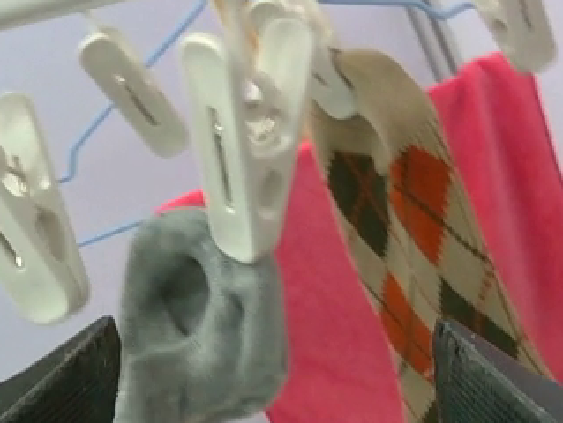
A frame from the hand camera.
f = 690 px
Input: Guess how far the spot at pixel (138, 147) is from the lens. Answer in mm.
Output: approximately 764 mm
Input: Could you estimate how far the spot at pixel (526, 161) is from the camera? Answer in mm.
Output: approximately 473 mm
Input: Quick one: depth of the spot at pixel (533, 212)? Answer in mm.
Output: approximately 483 mm
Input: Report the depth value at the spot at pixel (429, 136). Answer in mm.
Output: approximately 227 mm
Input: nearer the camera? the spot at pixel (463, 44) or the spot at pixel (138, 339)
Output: the spot at pixel (138, 339)
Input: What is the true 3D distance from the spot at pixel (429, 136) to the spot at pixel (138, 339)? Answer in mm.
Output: approximately 116 mm
